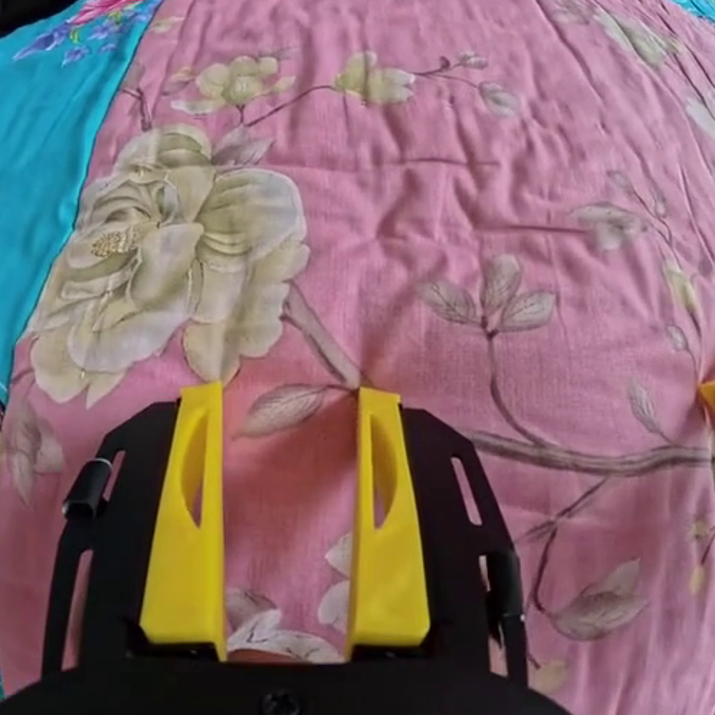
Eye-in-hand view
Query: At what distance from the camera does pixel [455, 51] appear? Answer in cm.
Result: 24.7
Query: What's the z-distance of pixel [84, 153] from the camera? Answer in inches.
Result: 8.9
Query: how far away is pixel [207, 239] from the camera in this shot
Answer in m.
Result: 0.197
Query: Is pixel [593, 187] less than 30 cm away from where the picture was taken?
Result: Yes.
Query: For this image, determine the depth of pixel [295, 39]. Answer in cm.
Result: 24.5
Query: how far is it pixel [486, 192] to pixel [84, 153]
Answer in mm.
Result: 268
